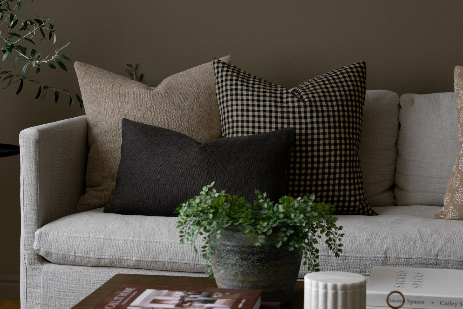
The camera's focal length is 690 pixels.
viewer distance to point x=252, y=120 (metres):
2.166
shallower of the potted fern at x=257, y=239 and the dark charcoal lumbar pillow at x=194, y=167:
potted fern
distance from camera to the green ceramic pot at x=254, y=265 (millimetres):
1436
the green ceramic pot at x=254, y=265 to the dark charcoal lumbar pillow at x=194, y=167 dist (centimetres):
64.8
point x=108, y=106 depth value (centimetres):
232.4
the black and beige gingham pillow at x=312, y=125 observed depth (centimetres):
213.0
